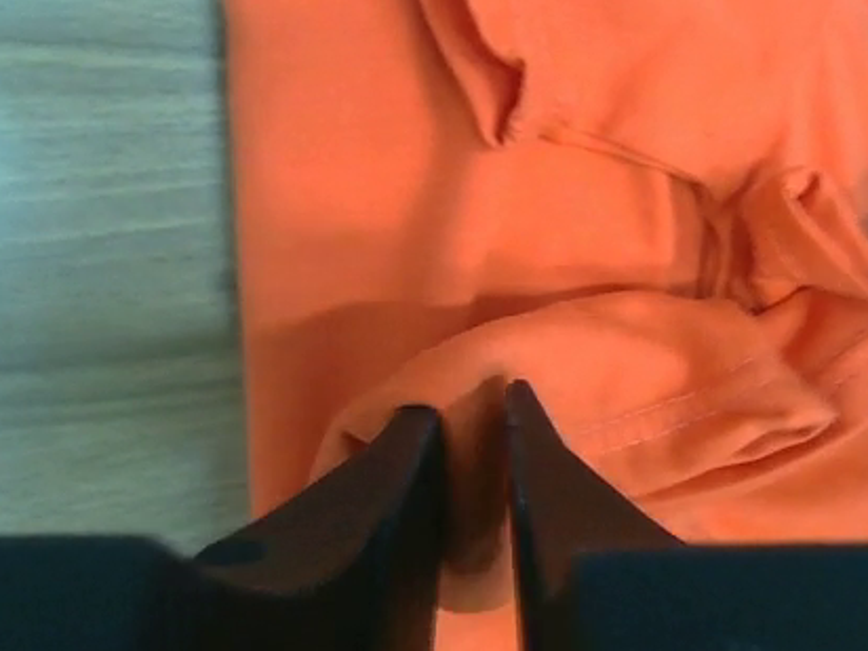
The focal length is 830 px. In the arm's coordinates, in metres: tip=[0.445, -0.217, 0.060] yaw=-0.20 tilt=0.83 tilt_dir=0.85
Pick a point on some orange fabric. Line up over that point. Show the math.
Orange fabric: at (603, 70)
Where the gripper would land: (472, 395)
Error right in the picture ≈ 0.043 m
Error up in the picture ≈ 0.061 m
Picture right, in the arm's axes = (cos(yaw), sin(yaw)) = (cos(-0.20), sin(-0.20)) = (0.980, -0.199)
Picture up, in the arm's axes = (-sin(yaw), cos(yaw)) = (0.199, 0.980)
Move = error right × picture right + error up × picture up = 0.043 × (0.980, -0.199) + 0.061 × (0.199, 0.980) = (0.054, 0.051) m
Target = tip + move = (0.445, -0.217) + (0.054, 0.051) = (0.499, -0.166) m
Length of the move = √(0.054² + 0.051²) = 0.074 m
Lined up already (within 0.02 m)? 0.074 ≥ 0.02, so no
